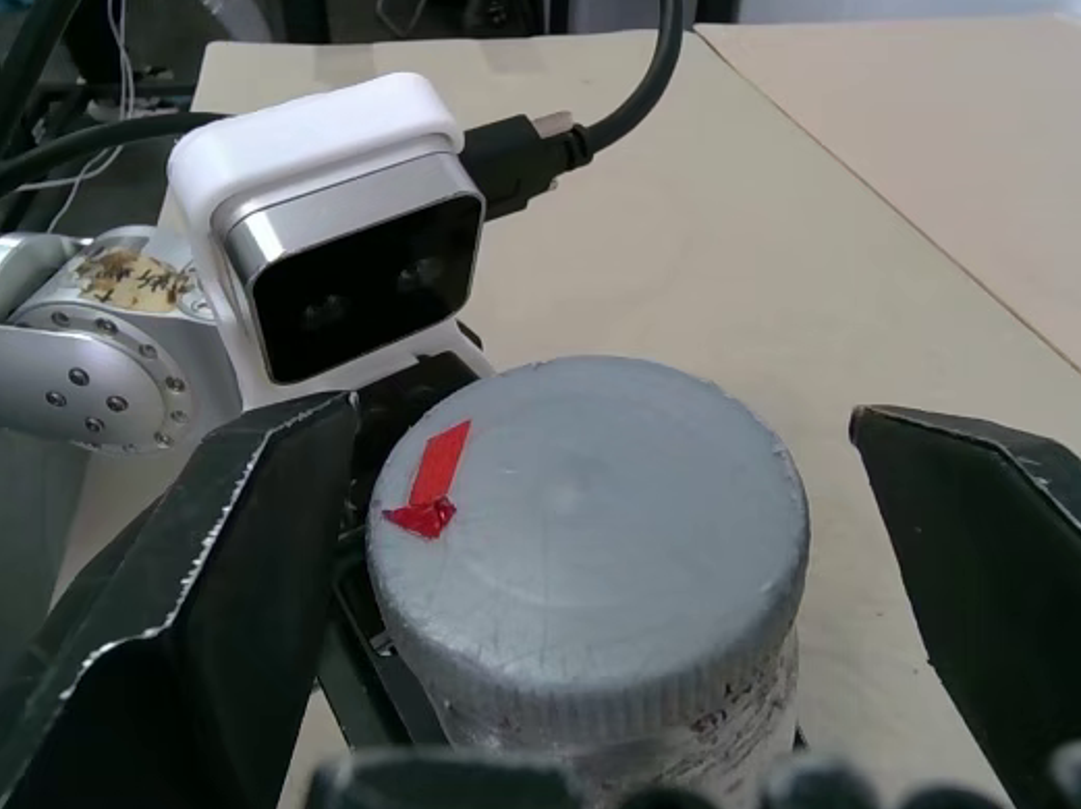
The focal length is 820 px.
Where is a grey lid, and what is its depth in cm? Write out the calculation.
Location: (613, 573)
Edges: (370, 548), (808, 548)
Size in pixels = 808 - 370 = 438 px
True size ~ 4.6 cm
Distance from the camera = focal length * true size / size in pixels = 820 * 4.6 / 438 = 8.6 cm
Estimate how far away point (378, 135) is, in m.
0.127
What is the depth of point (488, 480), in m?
0.092
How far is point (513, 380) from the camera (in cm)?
11.1
